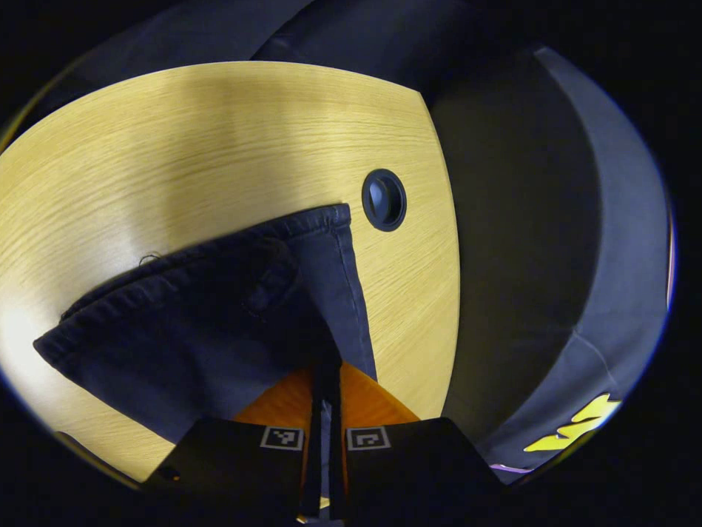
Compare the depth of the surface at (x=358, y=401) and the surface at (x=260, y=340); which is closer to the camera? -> surface at (x=358, y=401)
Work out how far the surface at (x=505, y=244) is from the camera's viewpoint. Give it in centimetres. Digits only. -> 22.8
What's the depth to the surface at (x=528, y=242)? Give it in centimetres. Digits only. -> 19.9
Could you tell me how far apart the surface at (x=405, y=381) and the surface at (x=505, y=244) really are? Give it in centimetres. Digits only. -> 22.3
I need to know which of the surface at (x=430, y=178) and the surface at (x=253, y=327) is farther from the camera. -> surface at (x=430, y=178)
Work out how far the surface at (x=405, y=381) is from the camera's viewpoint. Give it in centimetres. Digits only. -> 26.2
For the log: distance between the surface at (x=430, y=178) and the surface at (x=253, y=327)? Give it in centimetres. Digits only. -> 23.4
